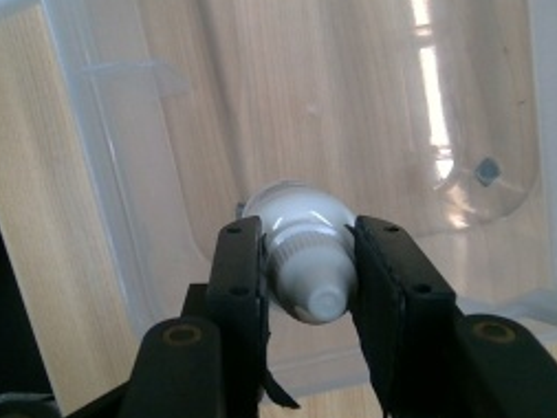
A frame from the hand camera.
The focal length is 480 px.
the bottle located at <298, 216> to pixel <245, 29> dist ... 13.4cm
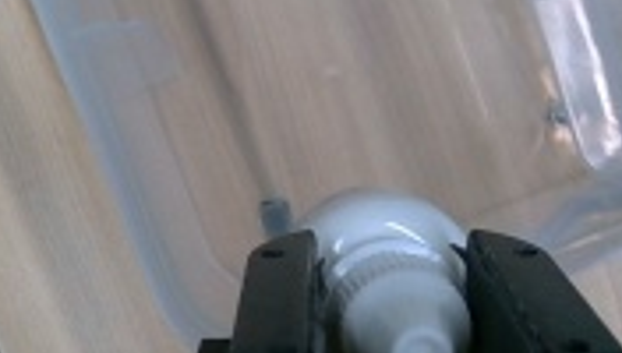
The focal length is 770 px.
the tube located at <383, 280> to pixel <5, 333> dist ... 23.6cm
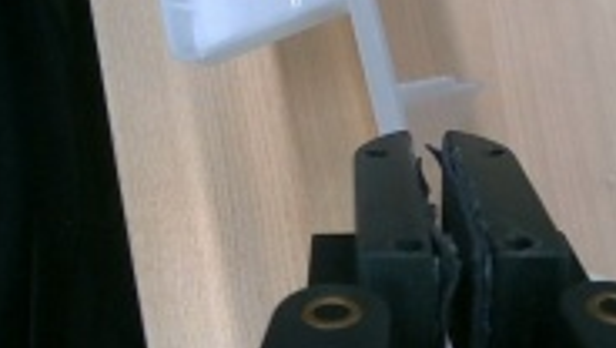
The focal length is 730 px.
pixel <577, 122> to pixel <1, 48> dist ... 19.5cm
